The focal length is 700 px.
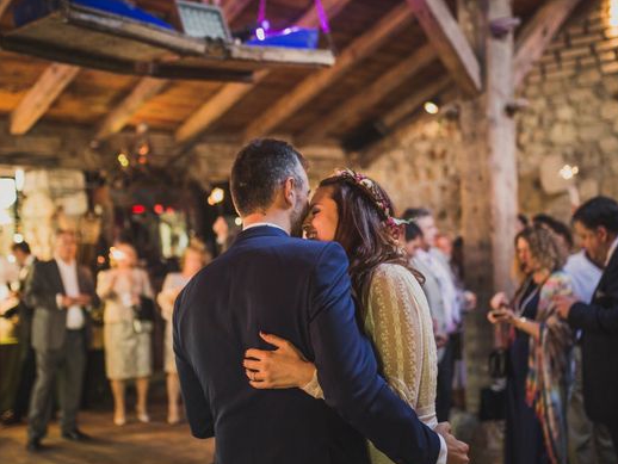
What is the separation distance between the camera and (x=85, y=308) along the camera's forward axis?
615 cm

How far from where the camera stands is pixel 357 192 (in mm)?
1881

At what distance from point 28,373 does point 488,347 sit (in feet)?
14.4

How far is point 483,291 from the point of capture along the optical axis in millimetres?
5022

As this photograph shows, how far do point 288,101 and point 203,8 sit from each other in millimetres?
4217

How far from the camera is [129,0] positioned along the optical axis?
192 inches

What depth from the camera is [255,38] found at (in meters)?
4.92

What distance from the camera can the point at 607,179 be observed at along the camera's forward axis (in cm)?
826

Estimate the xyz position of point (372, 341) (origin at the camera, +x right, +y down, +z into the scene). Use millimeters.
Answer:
(159, 274, 1747)

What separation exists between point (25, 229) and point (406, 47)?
16.2ft

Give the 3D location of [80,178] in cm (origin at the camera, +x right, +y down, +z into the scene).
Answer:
(-258, -61, 802)

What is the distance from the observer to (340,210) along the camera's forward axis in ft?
6.15

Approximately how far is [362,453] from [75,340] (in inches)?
191

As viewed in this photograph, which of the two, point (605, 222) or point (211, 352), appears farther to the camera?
point (605, 222)

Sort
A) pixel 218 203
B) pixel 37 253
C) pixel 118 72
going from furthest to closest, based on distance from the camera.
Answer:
1. pixel 218 203
2. pixel 37 253
3. pixel 118 72

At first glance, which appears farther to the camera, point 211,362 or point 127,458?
point 127,458

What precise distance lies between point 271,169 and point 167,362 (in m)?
4.91

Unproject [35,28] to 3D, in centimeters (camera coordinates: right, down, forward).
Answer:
(-156, -116, 407)

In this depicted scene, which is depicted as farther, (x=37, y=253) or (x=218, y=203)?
(x=218, y=203)

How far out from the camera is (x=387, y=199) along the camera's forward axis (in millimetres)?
1941

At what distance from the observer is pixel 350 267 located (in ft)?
5.96

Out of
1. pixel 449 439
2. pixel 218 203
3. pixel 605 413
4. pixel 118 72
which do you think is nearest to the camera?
pixel 449 439

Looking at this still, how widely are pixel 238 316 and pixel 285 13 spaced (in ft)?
20.5
